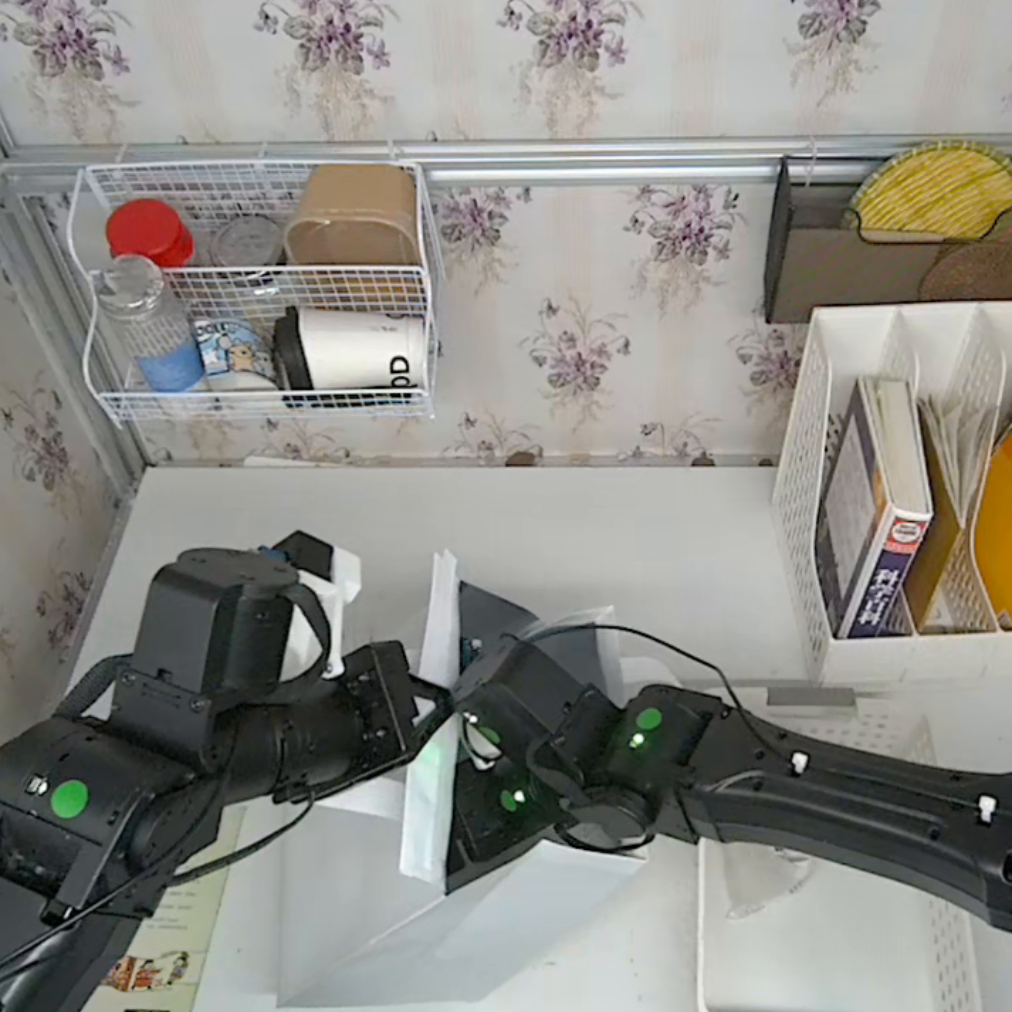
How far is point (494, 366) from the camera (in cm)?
117.2
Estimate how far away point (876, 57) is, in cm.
92.7
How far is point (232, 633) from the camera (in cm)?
47.4
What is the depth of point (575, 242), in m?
1.063
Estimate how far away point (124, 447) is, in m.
1.214
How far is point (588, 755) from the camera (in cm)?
62.1
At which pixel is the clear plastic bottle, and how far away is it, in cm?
(149, 341), 92.8 cm
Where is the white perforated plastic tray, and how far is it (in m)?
(812, 957), 0.857 m
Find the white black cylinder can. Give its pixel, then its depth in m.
(311, 349), 0.930 m
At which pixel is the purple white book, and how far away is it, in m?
(867, 535), 0.899 m
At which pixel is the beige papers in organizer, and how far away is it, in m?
(958, 425), 0.943 m
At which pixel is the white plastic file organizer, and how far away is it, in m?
(967, 491), 0.887 m
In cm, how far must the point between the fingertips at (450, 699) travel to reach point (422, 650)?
3.6
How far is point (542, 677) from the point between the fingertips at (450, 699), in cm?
7.7
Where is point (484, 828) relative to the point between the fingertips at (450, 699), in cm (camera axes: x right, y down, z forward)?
1.8, 9.3, 4.0
